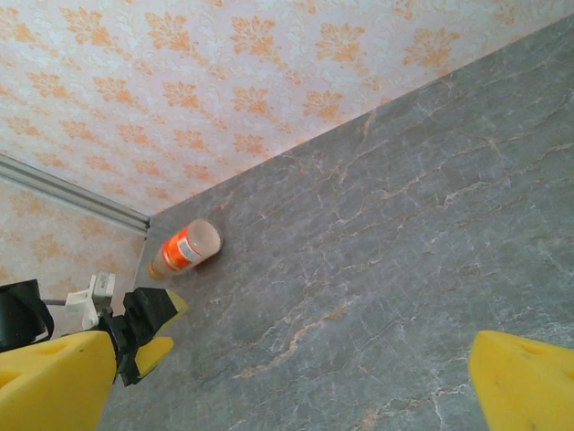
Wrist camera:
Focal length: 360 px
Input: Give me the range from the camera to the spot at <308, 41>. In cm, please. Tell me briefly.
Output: 37.9 centimeters from the camera.
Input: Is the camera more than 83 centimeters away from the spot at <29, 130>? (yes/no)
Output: No
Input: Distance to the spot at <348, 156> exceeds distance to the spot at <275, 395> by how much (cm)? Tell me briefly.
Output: The spot at <348, 156> is 6.6 centimeters farther back.
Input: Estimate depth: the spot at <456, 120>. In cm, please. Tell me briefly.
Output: Maybe 35.5 centimeters.
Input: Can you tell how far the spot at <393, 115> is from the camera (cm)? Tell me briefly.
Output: Somewhere near 41.8 centimeters.
